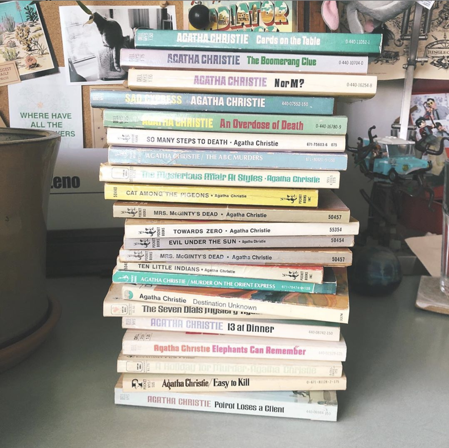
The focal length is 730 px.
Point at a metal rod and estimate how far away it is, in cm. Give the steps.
Pixel: (409, 73)
Opposite edges: (402, 138), (418, 3)
Apparent size = √((418 − 402)² + (138 − 3)²) = 136 px
Physical size ≈ 14.1 cm
Distance = focal length × physical size ÷ apparent size = 730 × 14.1 ÷ 136 = 75.7 cm
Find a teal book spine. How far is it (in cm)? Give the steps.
Pixel: (258, 41)
Opposite edges: (135, 39), (381, 44)
Apparent size = √((381 − 135)² + (44 − 39)²) = 246 px
Physical size ≈ 17.4 cm
Distance = focal length × physical size ÷ apparent size = 730 × 17.4 ÷ 246 = 51.6 cm
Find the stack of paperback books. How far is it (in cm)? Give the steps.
Pixel: (233, 218)
Opposite edges: (228, 411), (236, 34)
Apparent size = √((236 − 228)² + (411 − 34)²) = 377 px
Physical size ≈ 27.7 cm
Distance = focal length × physical size ÷ apparent size = 730 × 27.7 ÷ 377 = 53.6 cm
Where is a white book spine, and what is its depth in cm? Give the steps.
Pixel: (257, 86)
Opposite edges: (128, 79), (375, 86)
Apparent size = √((375 − 128)² + (86 − 79)²) = 247 px
Physical size ≈ 17.7 cm
Distance = focal length × physical size ÷ apparent size = 730 × 17.7 ÷ 247 = 52.3 cm
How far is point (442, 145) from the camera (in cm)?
76.4
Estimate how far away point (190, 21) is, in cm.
71.2
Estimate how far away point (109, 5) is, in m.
0.716
